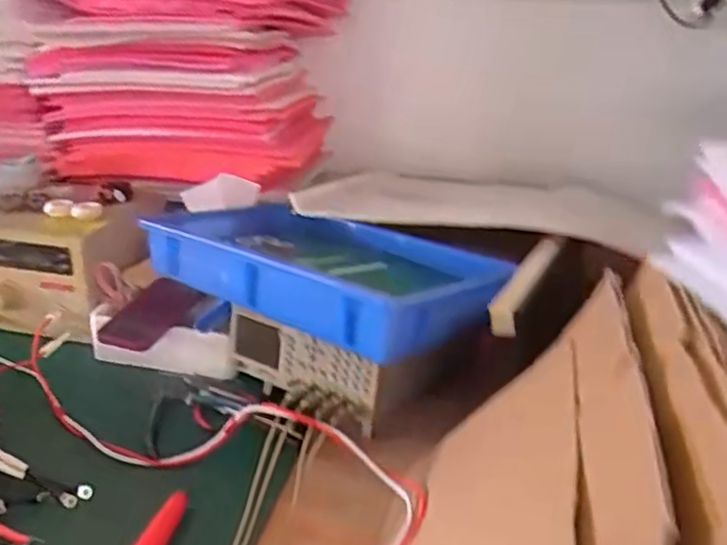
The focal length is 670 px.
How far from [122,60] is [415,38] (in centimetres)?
57.0

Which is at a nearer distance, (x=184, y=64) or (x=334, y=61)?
(x=184, y=64)

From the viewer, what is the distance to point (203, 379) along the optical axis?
2.952 ft

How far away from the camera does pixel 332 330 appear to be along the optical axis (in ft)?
2.365

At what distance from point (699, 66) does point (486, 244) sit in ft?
1.918

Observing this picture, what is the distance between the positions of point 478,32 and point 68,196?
0.792m

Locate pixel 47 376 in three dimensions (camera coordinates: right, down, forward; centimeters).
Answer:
(-43.9, 14.5, 90.3)

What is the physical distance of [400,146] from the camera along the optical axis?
4.882ft

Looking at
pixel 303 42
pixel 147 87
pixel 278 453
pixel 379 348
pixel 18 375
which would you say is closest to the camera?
pixel 379 348

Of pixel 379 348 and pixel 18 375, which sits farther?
pixel 18 375

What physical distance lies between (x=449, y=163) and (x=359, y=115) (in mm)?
230

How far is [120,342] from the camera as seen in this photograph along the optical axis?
83.3 centimetres

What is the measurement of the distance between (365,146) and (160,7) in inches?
21.15

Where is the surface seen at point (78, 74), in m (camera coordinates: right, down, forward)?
(-0.485, -0.337, 1.109)

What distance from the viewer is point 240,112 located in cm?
109.0

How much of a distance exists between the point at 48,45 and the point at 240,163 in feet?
1.255

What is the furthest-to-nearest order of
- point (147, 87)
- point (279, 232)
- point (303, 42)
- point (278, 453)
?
point (303, 42), point (147, 87), point (279, 232), point (278, 453)

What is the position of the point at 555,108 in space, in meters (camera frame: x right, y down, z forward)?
(0.376, -0.323, 1.341)

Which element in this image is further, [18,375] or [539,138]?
[539,138]

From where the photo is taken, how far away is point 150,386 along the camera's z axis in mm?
911

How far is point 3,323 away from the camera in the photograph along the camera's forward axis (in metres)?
0.968

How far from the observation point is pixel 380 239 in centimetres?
95.8

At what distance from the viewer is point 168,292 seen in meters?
1.161
